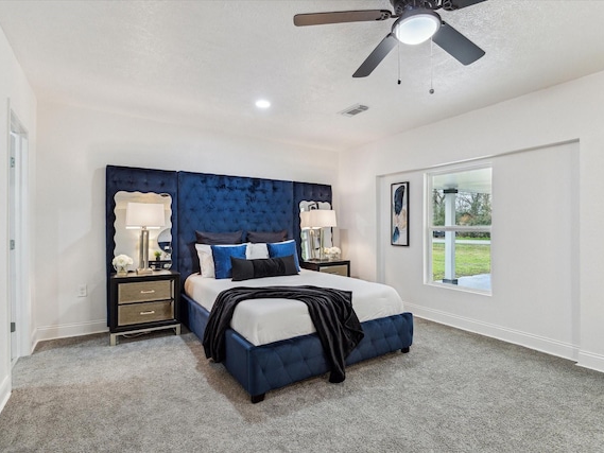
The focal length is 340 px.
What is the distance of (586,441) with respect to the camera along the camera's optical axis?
198 cm

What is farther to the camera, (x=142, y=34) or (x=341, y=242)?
(x=341, y=242)

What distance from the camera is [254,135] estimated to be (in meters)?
5.00

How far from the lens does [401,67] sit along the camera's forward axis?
9.62 ft

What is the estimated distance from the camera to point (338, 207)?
604 centimetres

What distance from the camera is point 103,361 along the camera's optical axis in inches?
123

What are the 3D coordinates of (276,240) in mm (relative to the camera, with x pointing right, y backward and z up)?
(-374, -4936, -202)

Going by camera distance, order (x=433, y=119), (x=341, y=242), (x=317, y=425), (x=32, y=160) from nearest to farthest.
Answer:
(x=317, y=425) < (x=32, y=160) < (x=433, y=119) < (x=341, y=242)

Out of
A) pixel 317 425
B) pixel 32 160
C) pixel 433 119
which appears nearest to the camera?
pixel 317 425

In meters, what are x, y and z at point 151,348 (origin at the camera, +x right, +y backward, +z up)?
(-1.55, -3.46, -1.26)

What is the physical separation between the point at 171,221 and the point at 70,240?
43.5 inches

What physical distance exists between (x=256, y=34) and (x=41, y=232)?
10.5ft

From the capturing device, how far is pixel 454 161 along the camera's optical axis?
421cm

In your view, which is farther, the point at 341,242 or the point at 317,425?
the point at 341,242

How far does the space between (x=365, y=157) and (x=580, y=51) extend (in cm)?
309

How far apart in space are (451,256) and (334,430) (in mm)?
3134

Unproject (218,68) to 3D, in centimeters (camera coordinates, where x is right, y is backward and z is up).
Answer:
(-73, -292, 138)

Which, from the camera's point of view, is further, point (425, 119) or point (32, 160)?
point (425, 119)

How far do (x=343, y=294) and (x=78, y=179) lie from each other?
330 cm

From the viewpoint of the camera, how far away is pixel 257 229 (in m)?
4.95

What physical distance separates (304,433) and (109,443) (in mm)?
1133

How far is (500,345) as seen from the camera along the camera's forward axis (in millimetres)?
3582

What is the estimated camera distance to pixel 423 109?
3.97m
